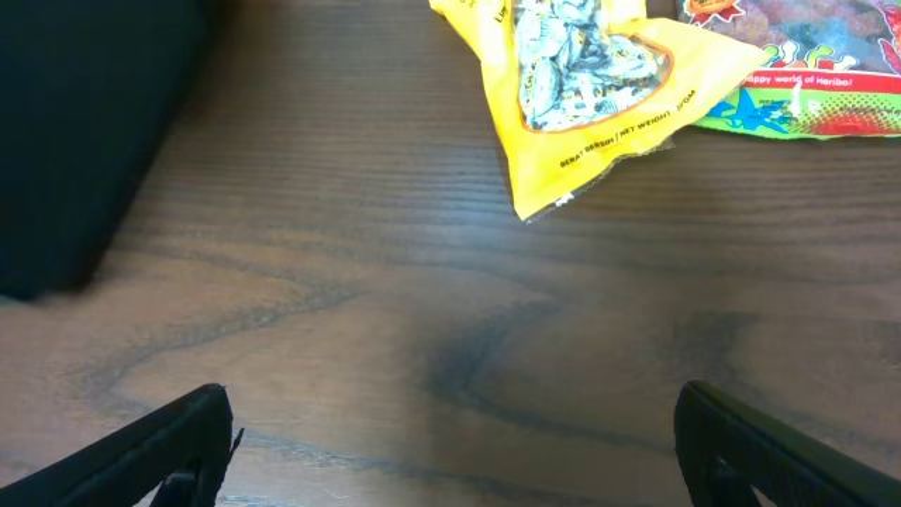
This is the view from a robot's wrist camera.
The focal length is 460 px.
If the yellow packet at (601, 76) is towed to the right on screen, is it being pulled toward the slim red-and-green packet at (821, 93)?
yes
Someone behind the camera is looking at the slim red-and-green packet at (821, 93). Which way should they turn their head to see the yellow packet at (601, 76), left or right?
left
